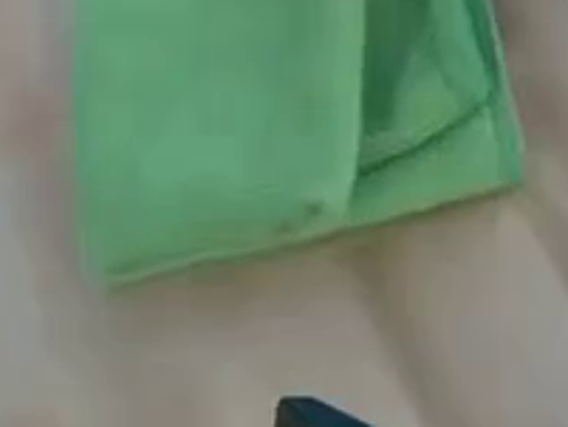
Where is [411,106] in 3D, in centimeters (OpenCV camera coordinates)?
(2.9, -2.6, 24.2)

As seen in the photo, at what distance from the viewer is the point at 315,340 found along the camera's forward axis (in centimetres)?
24.1

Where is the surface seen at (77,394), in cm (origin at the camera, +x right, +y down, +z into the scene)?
(-5.7, 5.1, 25.2)

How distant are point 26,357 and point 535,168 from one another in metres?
0.143

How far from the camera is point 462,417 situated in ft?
0.746

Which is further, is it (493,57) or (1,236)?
(1,236)

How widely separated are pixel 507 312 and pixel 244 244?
0.062 metres

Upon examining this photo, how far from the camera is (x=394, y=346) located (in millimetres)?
236

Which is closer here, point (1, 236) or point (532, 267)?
point (532, 267)

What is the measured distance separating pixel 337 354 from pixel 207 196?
2.04 inches

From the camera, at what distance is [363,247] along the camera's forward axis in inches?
9.71

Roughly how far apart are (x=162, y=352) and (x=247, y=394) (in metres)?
0.027

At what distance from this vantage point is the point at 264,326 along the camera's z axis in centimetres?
24.6

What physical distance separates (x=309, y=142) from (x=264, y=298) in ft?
0.156

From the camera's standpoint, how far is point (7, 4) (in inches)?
12.08

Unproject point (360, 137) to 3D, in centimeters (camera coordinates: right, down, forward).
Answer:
(1.7, -1.8, 24.1)

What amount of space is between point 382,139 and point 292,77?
0.029m

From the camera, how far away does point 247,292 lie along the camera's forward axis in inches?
9.85

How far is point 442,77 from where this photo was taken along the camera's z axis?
0.798ft

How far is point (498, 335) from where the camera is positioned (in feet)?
0.759
